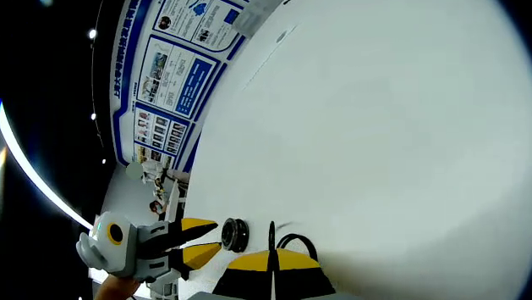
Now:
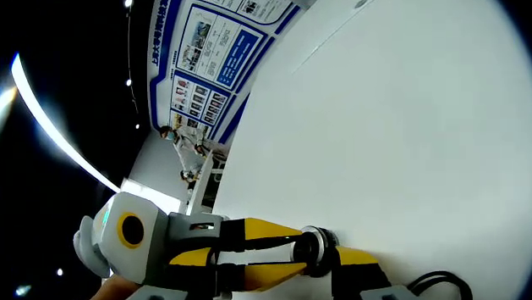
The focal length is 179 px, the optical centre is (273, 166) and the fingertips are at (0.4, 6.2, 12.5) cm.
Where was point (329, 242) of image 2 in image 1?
[241, 229]
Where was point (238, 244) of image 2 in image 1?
[181, 238]
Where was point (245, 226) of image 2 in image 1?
[182, 222]
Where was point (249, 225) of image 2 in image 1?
[185, 222]
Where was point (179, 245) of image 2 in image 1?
[145, 245]
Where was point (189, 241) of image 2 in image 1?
[151, 241]
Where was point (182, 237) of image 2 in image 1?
[146, 239]
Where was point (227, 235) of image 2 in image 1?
[172, 231]
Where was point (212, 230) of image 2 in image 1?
[164, 230]
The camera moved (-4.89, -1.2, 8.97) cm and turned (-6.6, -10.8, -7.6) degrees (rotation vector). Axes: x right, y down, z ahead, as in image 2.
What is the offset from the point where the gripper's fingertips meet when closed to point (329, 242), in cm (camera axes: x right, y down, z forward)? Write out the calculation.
In image 1: (241, 229)
Lens distortion: too large to triangulate
Depth by eye ≈ 12.2 cm
Right of the camera ≈ 4.3 cm
Down from the camera ≈ 5.8 cm
From the fingertips = (right, down, depth) - fingertips = (4.3, 5.8, 12.2) - (0.4, 6.2, 12.5) = (3.9, -0.4, -0.3) cm
Between the fingers? maybe
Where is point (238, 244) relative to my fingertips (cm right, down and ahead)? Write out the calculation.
In image 1: (181, 238)
Lens distortion: too large to triangulate
Depth by eye ≈ 13.7 cm
Right of the camera ≈ -2.9 cm
Down from the camera ≈ 6.5 cm
From the fingertips = (right, down, depth) - fingertips = (-2.9, 6.5, 13.7) - (0.4, 6.2, 12.5) = (-3.3, 0.3, 1.2) cm
Between the fingers? maybe
